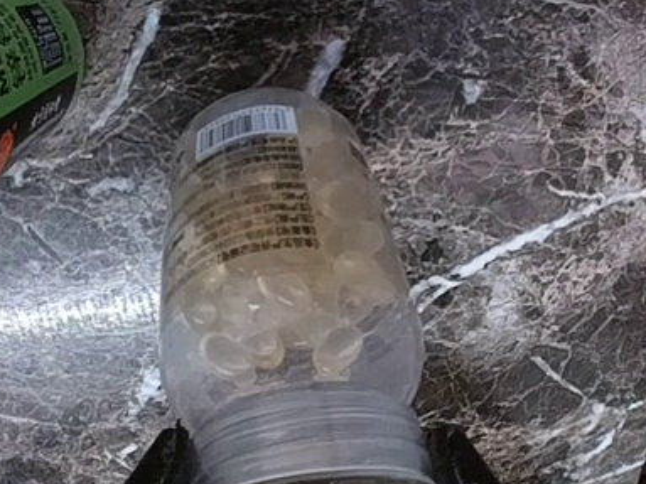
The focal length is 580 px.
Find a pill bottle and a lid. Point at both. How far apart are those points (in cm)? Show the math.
Pill bottle: pixel (292, 329), depth ≈ 8.7 cm
Lid: pixel (311, 469), depth ≈ 7.0 cm
Gap in the image plane ≈ 1.5 cm
Depth gap = 8.7 - 7.0 = 1.7 cm
Total distance = √(gap in the image plane² + depth gap²) = √(1.5² + 1.7²) = 2.3 cm
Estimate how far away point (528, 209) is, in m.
0.190
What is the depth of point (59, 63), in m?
0.132
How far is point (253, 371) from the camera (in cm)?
8.3
